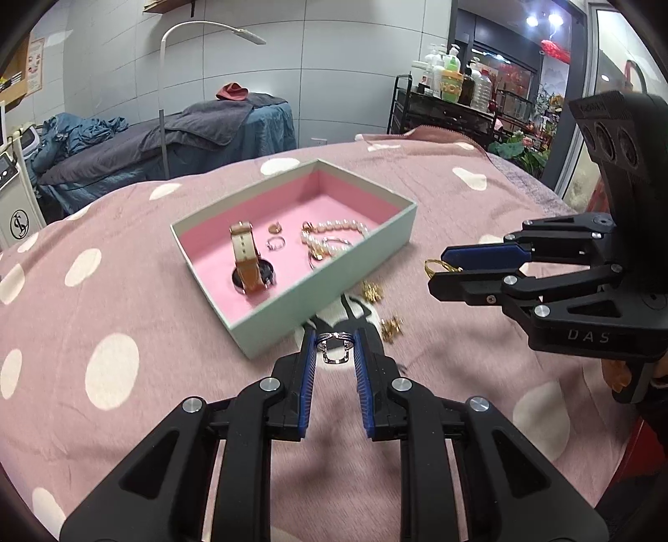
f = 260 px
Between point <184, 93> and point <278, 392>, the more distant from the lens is point <184, 93>.
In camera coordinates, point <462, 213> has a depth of 30.2 cm.
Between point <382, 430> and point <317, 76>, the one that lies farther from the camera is point <317, 76>.
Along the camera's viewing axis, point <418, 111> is 73.8 cm out.
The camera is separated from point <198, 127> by 64.0 cm.
